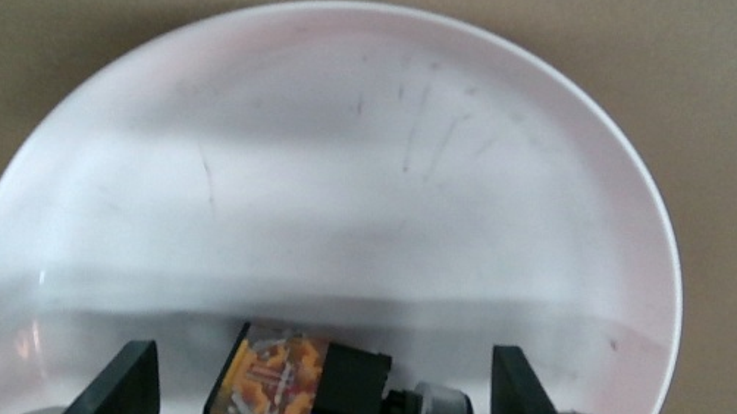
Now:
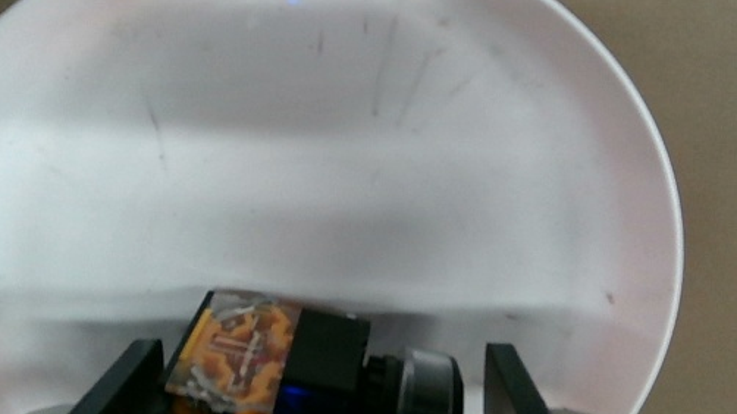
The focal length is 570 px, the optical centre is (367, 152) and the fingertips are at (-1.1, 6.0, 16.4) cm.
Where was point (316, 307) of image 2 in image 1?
[342, 338]
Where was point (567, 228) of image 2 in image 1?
[574, 253]
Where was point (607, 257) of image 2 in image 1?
[611, 275]
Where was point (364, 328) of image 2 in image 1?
[386, 362]
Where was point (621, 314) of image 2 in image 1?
[628, 322]
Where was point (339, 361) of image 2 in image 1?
[363, 394]
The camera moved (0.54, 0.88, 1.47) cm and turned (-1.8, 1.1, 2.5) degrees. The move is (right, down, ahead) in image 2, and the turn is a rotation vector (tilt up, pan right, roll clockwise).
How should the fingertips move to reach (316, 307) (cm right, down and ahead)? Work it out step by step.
In image 1: (342, 338)
Lens distortion: small
Without the rotation = (342, 338) rotated by (1.8, -1.1, -2.5) degrees = (339, 320)
Disparity in x = 339 - 316 = 23 px
Pixels from centre = 339 - 367 = -28 px
Depth = (focal length * move right - pixels from centre * move ahead) / disparity = (570 * 0.54 - (-28) * 1.47) / 23 = (307.8 - (-41.16)) / 23 = 348.96 / 23 = 15.2 cm
Right of the camera = (x - centre x) * depth / focal length = (316 - 367) * 15.2 / 570 = -1.4 cm
Down from the camera = (y - centre y) * depth / focal length = (307 - 152) * 15.2 / 570 = 4.1 cm
Offset = (right, down, depth) - fingertips = (-1.4, 4.1, 15.2) - (-1.1, 6.0, 16.4) = (-0.3, -1.9, -1.2) cm
If I closed now, would that point be between the fingertips? no
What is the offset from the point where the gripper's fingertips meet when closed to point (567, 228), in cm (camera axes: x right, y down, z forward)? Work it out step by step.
In image 1: (574, 253)
Lens distortion: small
Without the rotation = (574, 253) rotated by (1.8, -1.1, -2.5) degrees = (565, 225)
Disparity in y = 225 - 228 = -3 px, too small to triangulate
Depth by eye: about 14.9 cm
Right of the camera = (x - centre x) * depth / focal length = (567 - 367) * 14.9 / 570 = 5.2 cm
Down from the camera = (y - centre y) * depth / focal length = (228 - 152) * 14.9 / 570 = 2.0 cm
Offset = (right, down, depth) - fingertips = (5.2, 2.0, 14.9) - (-1.1, 6.0, 16.4) = (6.3, -4.0, -1.5) cm
If I closed now, would that point be between the fingertips? no
